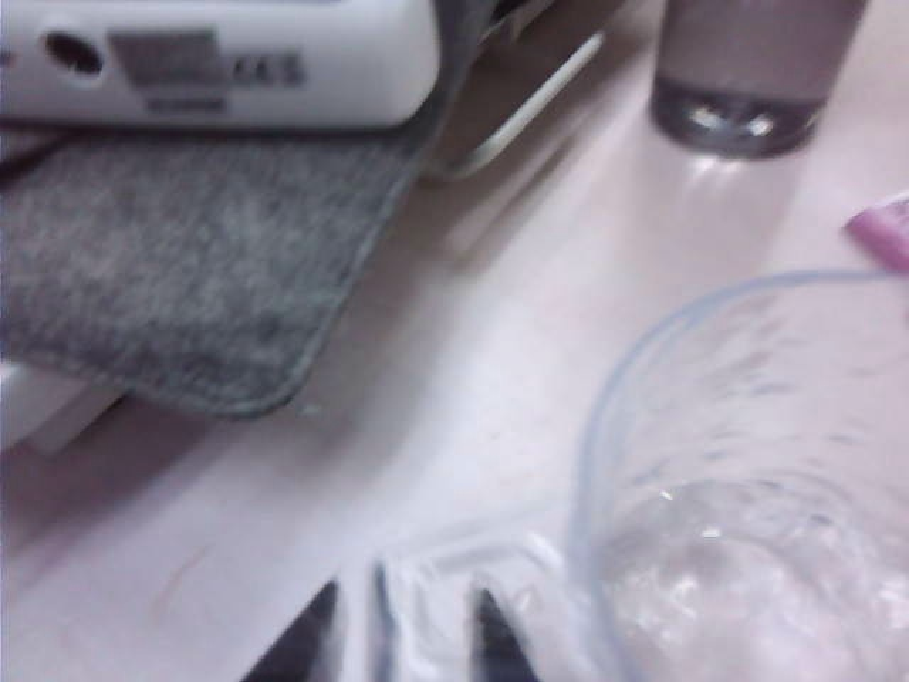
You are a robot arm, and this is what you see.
Current distance from fingertips to the smoky-grey bottle? No need to be exact. 0.23 meters in a straight line.
What's the straight-line gap from fingertip to the pink packet? No need to be exact. approx 0.21 meters
